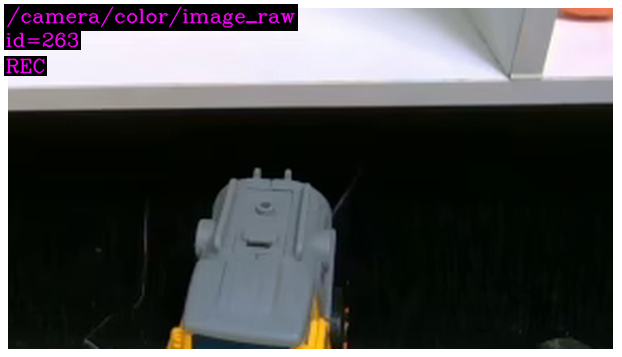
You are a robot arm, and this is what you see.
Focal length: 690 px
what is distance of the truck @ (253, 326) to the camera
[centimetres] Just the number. 21.7
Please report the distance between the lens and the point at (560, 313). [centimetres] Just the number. 33.1
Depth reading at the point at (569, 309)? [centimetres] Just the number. 33.3
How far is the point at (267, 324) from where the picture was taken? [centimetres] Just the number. 21.8
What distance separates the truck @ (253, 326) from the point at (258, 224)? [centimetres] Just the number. 4.4
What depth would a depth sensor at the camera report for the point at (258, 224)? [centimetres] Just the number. 25.0
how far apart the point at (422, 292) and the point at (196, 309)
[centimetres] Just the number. 14.2
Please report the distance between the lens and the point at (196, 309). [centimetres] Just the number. 22.2
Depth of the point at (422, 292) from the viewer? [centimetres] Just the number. 33.4
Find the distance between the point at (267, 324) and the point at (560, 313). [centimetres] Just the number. 16.5
